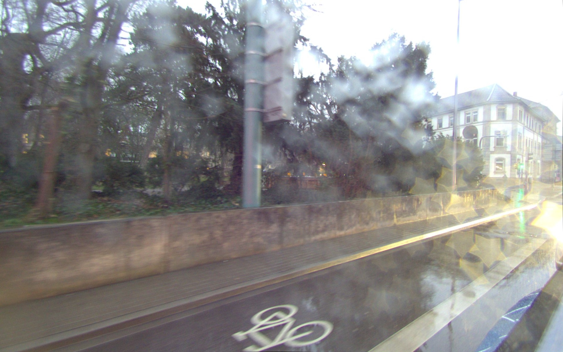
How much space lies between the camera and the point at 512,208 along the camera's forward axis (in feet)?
43.7

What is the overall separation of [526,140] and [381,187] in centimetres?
4983

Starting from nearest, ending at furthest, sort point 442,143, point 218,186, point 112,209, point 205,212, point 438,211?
point 205,212
point 112,209
point 438,211
point 218,186
point 442,143

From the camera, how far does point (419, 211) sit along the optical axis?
9098mm

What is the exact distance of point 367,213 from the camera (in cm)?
720

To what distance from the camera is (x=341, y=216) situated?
654 cm

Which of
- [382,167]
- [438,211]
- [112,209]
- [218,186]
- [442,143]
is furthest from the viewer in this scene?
[442,143]

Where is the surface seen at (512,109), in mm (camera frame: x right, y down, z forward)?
(34670, -8934, 42971)

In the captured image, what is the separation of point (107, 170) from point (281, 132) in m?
7.52

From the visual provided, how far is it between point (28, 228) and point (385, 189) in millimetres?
11599

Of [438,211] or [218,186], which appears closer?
[438,211]

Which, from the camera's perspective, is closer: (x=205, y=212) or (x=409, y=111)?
(x=205, y=212)

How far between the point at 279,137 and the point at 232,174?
5.27 metres

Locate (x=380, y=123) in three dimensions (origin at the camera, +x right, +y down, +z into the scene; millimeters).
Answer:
(3824, -1744, 10812)

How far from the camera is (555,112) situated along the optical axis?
62.9 meters

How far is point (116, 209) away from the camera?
897 cm

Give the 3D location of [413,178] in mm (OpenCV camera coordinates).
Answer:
(5721, 224, 12297)

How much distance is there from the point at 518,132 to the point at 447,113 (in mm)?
11415

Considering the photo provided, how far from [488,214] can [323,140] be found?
681 centimetres

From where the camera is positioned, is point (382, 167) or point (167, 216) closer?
point (167, 216)

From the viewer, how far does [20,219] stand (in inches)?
182

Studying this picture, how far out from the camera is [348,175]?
37.0ft

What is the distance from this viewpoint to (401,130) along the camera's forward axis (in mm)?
10837
